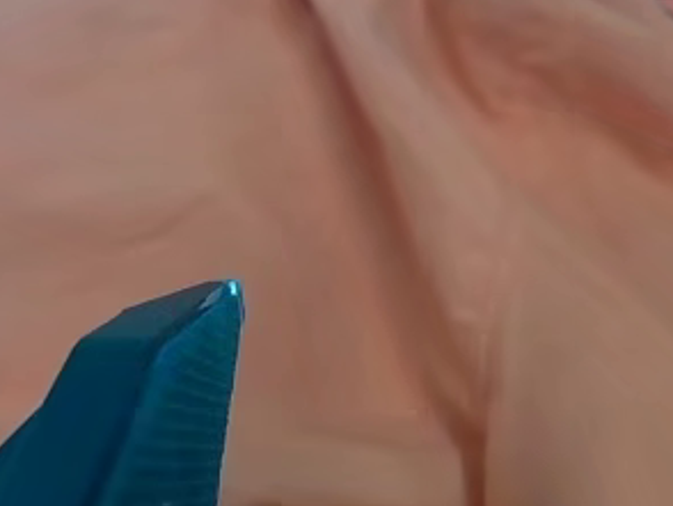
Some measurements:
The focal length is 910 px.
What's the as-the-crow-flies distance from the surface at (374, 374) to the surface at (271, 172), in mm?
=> 66 millimeters
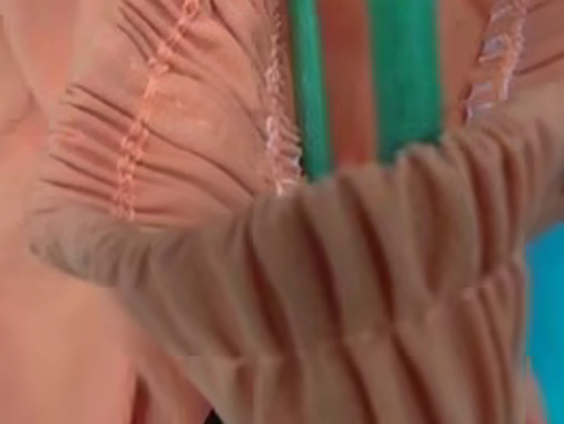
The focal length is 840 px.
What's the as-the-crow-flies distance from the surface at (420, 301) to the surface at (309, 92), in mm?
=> 36 millimeters
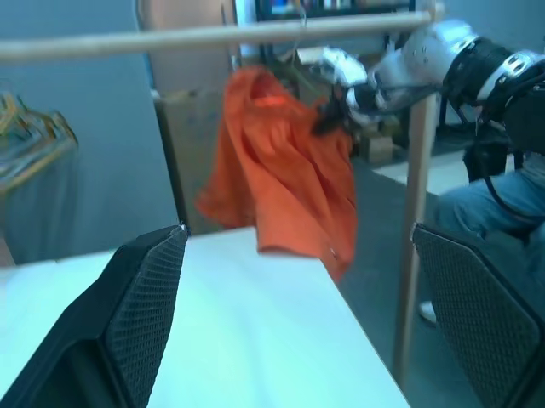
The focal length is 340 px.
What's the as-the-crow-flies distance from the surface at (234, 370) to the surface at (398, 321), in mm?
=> 615 millimeters
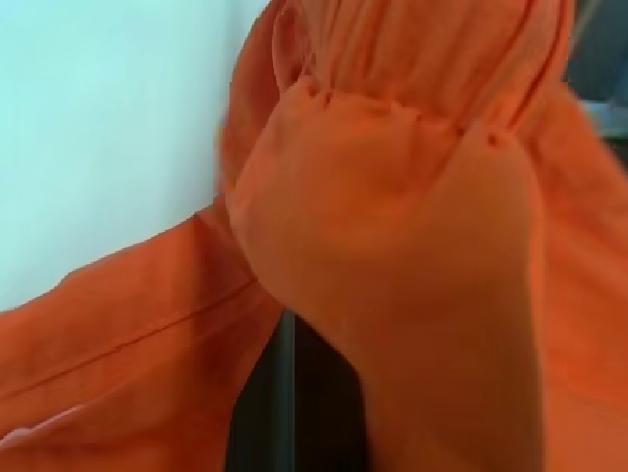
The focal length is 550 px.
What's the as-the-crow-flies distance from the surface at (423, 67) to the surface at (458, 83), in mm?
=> 5 millimeters
